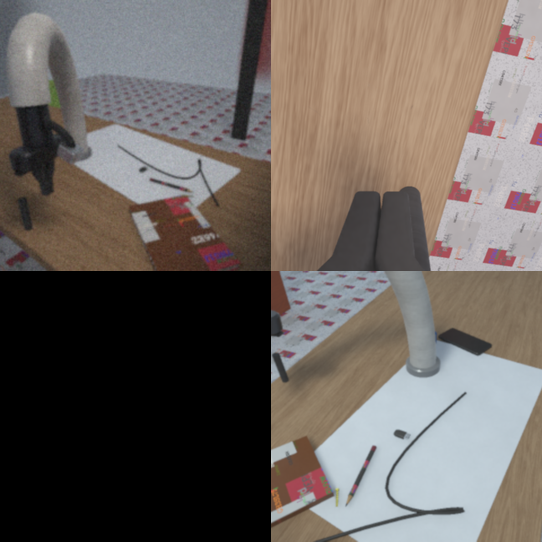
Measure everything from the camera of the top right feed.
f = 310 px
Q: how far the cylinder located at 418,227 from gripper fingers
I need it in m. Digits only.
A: 0.079
